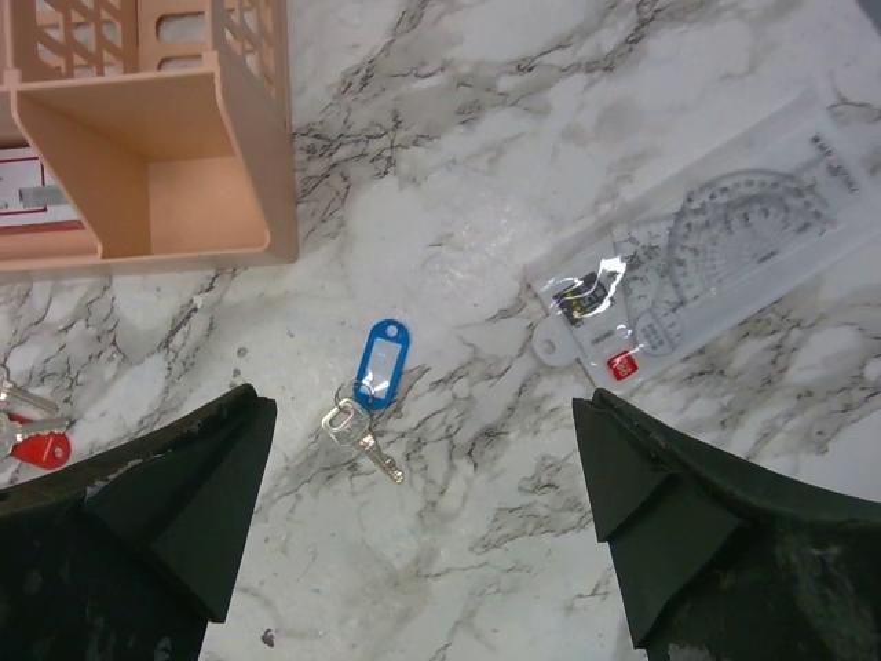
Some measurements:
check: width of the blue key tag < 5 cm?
yes

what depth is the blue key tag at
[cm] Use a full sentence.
The camera's distance to the blue key tag comes out to 28.8 cm.

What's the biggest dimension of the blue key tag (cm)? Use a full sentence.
End to end, the blue key tag spans about 4.9 cm.

